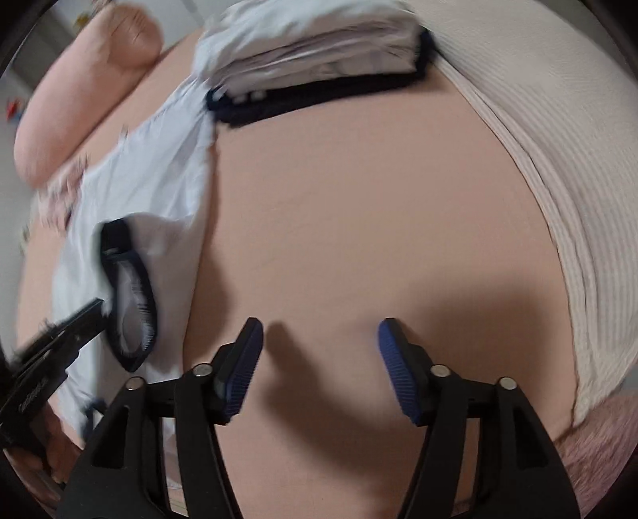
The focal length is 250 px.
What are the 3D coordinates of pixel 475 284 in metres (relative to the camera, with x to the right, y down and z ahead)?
(0.083, 0.012, 0.107)

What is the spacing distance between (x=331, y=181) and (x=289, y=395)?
0.13 meters

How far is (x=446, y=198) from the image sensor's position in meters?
0.12

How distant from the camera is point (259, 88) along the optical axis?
0.539 feet

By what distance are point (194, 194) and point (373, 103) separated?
16.3 centimetres

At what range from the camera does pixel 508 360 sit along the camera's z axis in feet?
0.29

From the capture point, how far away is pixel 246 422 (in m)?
0.12

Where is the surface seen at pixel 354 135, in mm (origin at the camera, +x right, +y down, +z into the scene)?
(28, -89, 157)

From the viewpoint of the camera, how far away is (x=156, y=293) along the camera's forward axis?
0.12 metres

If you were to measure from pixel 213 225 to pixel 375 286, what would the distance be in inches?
4.69

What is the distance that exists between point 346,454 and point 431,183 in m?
0.16

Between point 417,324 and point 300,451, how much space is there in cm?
9.3

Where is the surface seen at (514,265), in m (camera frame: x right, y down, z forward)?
(0.110, 0.003, 0.102)

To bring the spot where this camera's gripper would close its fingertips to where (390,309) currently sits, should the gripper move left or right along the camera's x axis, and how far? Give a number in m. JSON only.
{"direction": "right", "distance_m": 0.036}

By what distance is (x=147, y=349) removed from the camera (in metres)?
0.12

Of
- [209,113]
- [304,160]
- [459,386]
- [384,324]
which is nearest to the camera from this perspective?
[459,386]

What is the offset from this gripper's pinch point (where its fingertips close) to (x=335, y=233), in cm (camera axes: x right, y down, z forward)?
(1.0, -5.2, 0.8)

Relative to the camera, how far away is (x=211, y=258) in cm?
15.6

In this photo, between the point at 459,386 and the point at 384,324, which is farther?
the point at 384,324

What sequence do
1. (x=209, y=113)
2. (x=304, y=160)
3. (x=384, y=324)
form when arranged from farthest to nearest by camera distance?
1. (x=209, y=113)
2. (x=304, y=160)
3. (x=384, y=324)

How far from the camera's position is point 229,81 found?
150 millimetres

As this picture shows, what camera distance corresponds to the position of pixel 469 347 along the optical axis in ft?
0.33

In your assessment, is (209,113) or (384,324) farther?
(209,113)

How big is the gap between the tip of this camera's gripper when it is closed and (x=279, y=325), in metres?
0.02

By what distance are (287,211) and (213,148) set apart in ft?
0.38

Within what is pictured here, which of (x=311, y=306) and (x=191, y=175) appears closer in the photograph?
(x=311, y=306)

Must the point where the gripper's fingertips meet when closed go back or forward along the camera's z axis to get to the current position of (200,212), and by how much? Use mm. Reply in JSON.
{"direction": "forward", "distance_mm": 38}
